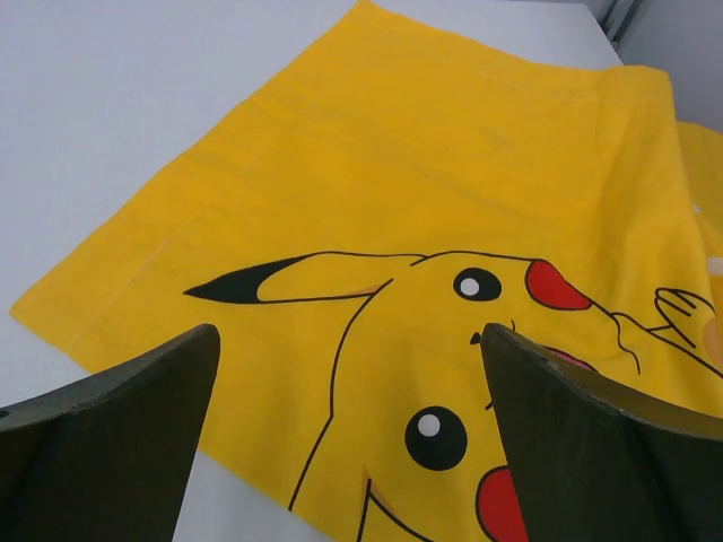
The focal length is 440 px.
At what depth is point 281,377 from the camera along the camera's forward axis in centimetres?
22.3

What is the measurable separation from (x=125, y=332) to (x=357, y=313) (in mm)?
122

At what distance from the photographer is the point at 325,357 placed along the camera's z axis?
0.230m

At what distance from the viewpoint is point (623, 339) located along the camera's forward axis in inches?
9.39

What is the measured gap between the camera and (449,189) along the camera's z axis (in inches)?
11.62

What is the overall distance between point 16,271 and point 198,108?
0.540 ft

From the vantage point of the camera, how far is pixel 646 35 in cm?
40.8

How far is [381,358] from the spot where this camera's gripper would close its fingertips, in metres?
0.087

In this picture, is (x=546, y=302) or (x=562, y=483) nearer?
(x=562, y=483)

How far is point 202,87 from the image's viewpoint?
34.4cm

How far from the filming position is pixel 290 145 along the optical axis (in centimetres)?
31.1

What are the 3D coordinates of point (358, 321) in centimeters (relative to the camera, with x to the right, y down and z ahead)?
(-0.2, 2.5, 24.2)

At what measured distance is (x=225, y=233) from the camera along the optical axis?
269mm

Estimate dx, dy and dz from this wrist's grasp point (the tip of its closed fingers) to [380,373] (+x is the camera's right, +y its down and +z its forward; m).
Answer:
(0.013, 0.030, 0.078)

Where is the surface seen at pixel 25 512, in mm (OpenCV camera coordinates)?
(-49, 34, 63)

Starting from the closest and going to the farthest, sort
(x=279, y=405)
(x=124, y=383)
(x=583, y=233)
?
(x=124, y=383) < (x=279, y=405) < (x=583, y=233)

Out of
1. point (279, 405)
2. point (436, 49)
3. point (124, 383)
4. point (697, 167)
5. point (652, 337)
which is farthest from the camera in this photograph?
point (436, 49)

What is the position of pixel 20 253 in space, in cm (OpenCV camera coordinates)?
(-19.6, -1.2, 25.2)

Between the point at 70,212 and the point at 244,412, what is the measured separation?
172 mm

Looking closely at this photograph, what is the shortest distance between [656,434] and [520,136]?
0.300 metres

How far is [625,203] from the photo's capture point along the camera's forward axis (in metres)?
0.287

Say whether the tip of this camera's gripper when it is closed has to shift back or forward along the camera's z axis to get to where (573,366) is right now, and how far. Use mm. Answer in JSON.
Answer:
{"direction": "back", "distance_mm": 41}

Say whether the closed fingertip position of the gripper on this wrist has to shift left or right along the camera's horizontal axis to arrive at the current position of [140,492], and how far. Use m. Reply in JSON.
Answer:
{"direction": "left", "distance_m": 0.045}

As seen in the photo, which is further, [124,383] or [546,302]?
[546,302]

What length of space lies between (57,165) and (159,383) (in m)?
0.261

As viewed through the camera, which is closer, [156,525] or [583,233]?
[156,525]

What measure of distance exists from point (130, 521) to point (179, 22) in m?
0.426
